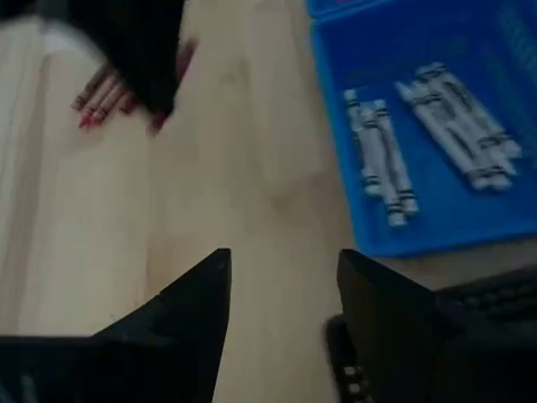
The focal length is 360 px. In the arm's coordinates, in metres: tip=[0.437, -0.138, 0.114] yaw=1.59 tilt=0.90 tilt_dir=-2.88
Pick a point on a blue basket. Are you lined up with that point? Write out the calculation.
Blue basket: at (497, 39)
Going straight down, the gripper lands at: (332, 332)
Gap right in the picture ≈ 0.117 m
Gap up in the picture ≈ 0.150 m
Picture right, in the arm's axes = (cos(yaw), sin(yaw)) = (cos(1.59), sin(1.59)) = (-0.019, 1.000)
Picture up, in the arm's axes = (-sin(yaw), cos(yaw)) = (-1.000, -0.019)
Move = gap right × picture right + gap up × picture up = 0.117 × (-0.019, 1.000) + 0.150 × (-1.000, -0.019) = (-0.152, 0.114) m
New position = tip + move = (0.437, -0.138) + (-0.152, 0.114) = (0.285, -0.024) m
Length of the move = √((-0.152)² + 0.114²) = 0.190 m
Lined up (within 0.02 m)? 0.190 ≥ 0.02, so no
